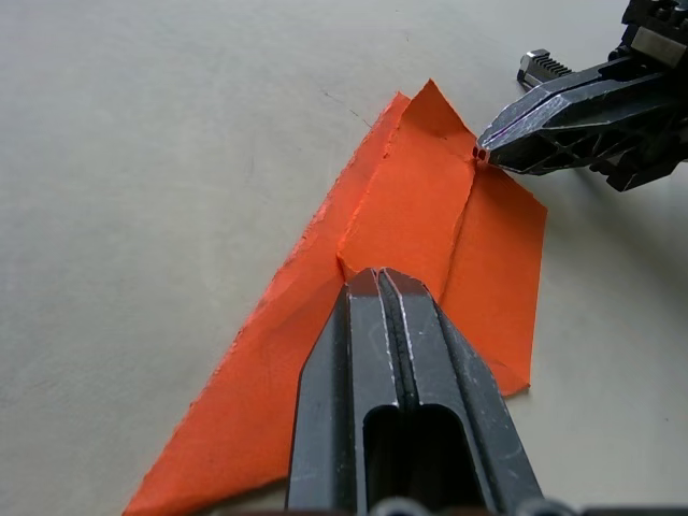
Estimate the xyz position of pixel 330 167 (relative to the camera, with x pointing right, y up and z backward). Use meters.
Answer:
(-0.004, 0.027, -0.127)

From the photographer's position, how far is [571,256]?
0.164 meters

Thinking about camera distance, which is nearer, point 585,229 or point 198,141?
point 198,141

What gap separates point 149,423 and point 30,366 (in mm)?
24

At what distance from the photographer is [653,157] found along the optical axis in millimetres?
157

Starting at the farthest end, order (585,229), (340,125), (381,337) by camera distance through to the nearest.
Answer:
(585,229), (340,125), (381,337)

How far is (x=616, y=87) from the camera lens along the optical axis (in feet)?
0.463

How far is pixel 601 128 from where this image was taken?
0.456 ft

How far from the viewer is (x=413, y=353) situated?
0.212ft

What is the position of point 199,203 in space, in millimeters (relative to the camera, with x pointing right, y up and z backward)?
(-36, 13, -106)

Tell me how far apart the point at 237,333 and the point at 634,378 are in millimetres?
137

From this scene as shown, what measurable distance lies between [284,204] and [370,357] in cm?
6.2

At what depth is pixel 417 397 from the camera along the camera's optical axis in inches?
2.34

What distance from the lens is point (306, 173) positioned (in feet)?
0.405

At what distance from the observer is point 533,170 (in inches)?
6.06

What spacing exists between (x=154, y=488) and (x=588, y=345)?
0.448 ft

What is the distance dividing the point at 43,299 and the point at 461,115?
15.5cm

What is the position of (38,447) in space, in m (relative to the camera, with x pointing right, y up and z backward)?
(-0.053, -0.033, -0.072)

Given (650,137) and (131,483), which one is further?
(650,137)

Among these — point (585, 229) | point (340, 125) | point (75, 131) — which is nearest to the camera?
point (75, 131)

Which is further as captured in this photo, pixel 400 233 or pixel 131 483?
pixel 400 233

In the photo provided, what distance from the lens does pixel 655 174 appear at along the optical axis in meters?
0.165

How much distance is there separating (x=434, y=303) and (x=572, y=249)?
11.9 cm
